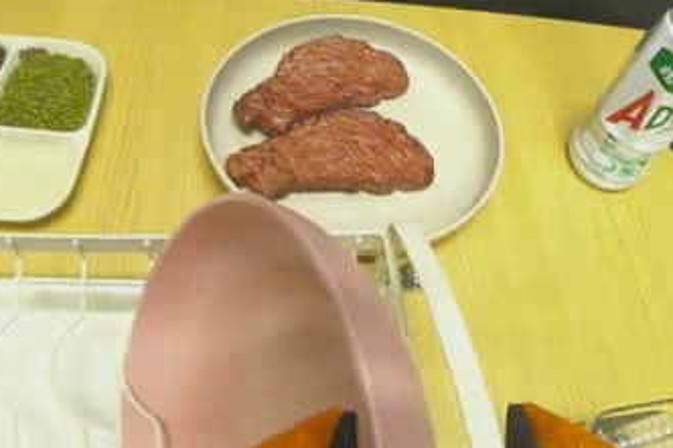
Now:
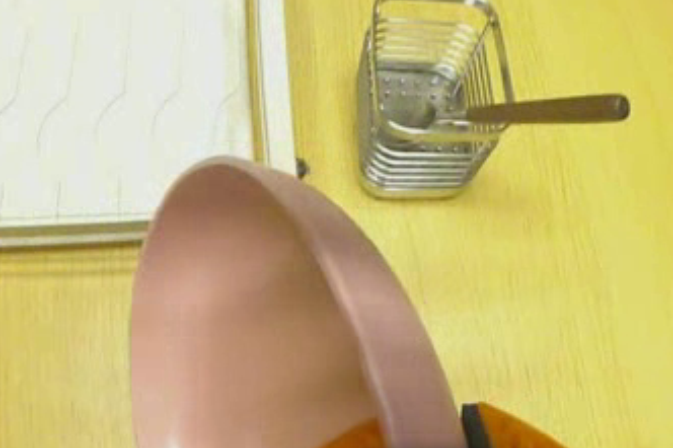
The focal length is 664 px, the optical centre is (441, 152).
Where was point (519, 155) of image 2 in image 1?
out of view
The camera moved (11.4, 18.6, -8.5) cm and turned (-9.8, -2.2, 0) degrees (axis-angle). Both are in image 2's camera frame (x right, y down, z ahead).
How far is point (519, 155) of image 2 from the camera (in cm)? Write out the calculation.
In image 1: out of view, so can't triangulate
Estimated depth ≈ 43.6 cm
